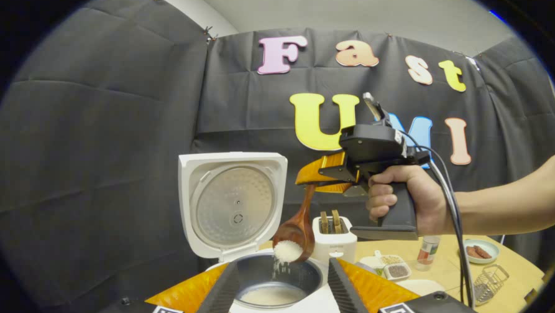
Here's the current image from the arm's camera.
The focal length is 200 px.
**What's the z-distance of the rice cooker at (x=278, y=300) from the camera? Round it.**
about 15 inches

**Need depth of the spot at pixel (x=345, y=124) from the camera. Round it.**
about 37 inches

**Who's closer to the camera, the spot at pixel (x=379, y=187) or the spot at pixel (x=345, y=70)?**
the spot at pixel (x=379, y=187)

